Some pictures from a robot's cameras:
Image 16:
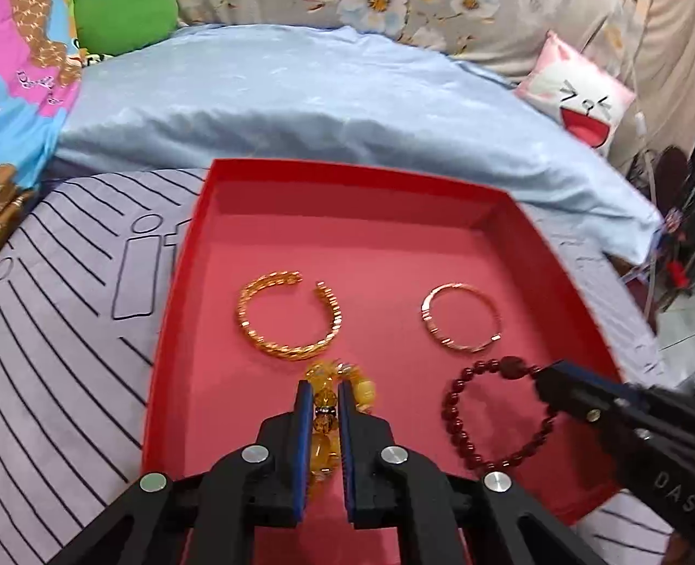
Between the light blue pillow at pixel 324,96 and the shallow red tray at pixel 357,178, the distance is 22.2 cm.
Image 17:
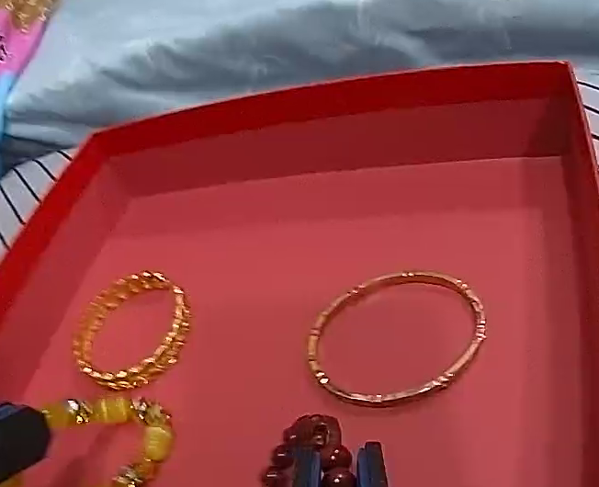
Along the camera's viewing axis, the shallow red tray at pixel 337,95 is 24.2 cm out.
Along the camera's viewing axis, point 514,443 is 15.0 cm out.
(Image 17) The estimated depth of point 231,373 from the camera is 20.6 cm.
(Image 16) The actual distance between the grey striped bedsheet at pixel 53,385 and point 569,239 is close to 49.5 cm.
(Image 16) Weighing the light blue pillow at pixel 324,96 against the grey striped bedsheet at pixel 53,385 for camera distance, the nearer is the grey striped bedsheet.
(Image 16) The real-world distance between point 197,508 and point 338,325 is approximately 13.0 cm.
